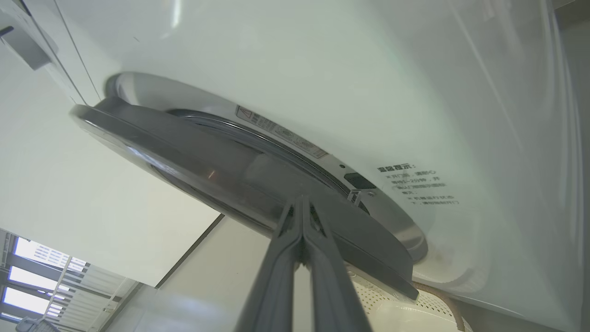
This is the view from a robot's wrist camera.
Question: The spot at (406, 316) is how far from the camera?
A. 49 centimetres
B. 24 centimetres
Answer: A.

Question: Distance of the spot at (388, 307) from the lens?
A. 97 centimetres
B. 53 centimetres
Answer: B.

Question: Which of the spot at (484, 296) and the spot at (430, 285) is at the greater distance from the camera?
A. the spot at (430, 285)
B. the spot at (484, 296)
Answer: A.

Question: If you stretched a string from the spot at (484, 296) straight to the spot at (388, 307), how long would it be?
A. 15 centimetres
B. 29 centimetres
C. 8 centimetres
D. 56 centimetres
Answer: B.

